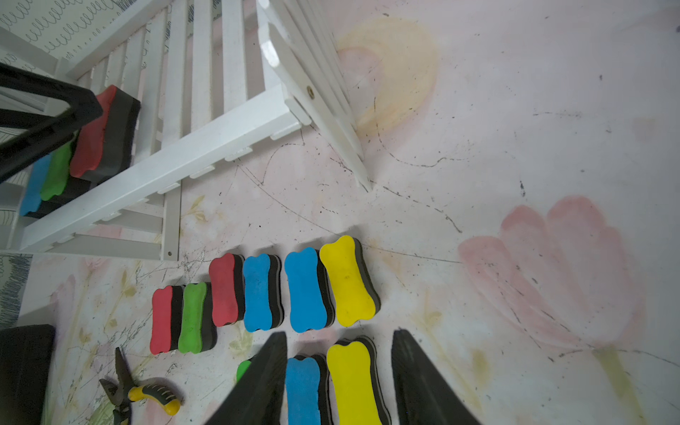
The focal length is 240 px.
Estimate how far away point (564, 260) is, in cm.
17.6
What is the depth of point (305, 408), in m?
0.203
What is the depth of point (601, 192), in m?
0.177
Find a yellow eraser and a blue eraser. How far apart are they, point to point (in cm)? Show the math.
Yellow eraser: at (349, 382), depth ≈ 19.5 cm
Blue eraser: at (303, 389), depth ≈ 20.8 cm
Offset in the image plane ≈ 4.2 cm
Depth offset = 20.8 − 19.5 = 1.3 cm
Total distance = √(offset in the image plane² + depth offset²) = √(4.2² + 1.3²) = 4.4 cm
